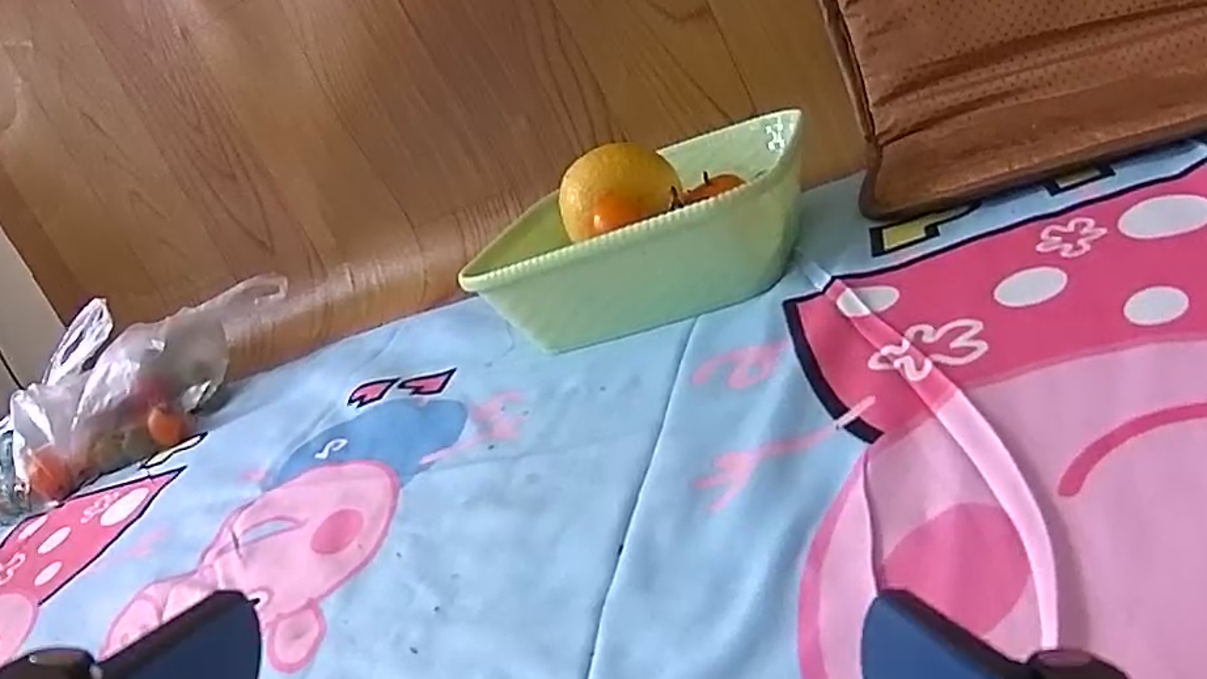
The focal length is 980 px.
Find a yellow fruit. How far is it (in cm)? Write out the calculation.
Position in the image: (613, 170)
Edge pixels: (559, 203), (670, 166)
Apparent span = √((670 - 559)² + (203 - 166)²) = 117 px
True span ≈ 6.0 cm
Depth = focal length × true span / apparent span = 980 × 6.0 / 117 = 50.3 cm
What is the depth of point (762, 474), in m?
0.305
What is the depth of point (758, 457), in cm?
31.4
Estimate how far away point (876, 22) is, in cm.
52.0
